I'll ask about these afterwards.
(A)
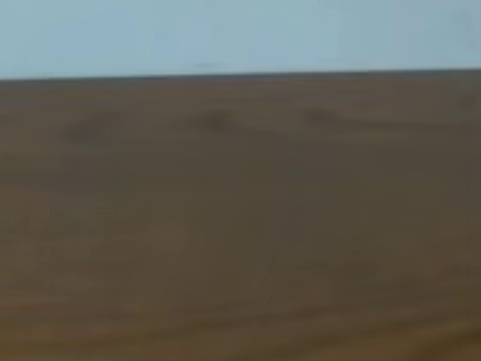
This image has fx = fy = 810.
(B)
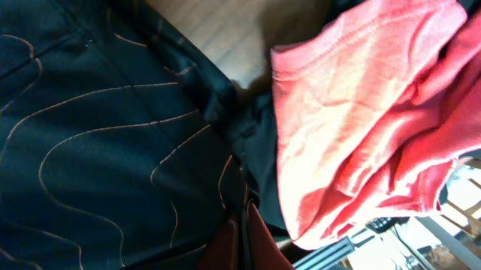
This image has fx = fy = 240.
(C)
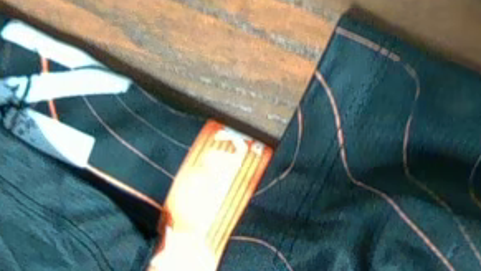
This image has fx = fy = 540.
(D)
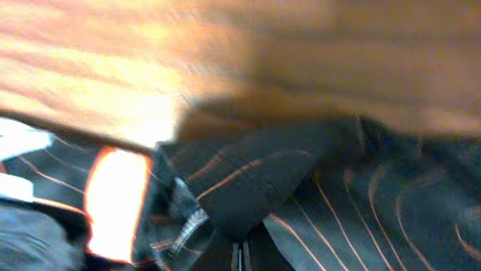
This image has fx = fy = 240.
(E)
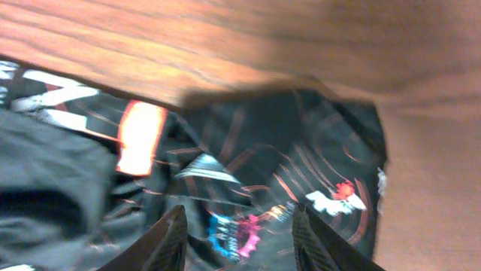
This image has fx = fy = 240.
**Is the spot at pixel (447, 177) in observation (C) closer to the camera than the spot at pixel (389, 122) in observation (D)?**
nope

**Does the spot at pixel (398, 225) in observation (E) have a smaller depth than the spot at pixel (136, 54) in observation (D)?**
nope

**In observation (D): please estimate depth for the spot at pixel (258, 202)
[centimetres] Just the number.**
9.5

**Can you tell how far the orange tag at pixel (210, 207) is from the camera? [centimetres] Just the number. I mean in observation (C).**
17.5

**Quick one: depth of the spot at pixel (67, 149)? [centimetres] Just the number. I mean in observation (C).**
18.1

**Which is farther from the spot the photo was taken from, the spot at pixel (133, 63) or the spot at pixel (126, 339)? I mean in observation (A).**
spot at pixel (133, 63)

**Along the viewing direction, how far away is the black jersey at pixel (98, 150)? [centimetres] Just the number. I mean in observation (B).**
14.1

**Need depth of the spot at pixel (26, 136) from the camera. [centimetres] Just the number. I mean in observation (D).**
12.6

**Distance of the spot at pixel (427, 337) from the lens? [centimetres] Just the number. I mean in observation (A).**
38.1

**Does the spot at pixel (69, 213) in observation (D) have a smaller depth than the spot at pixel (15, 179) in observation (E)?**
yep

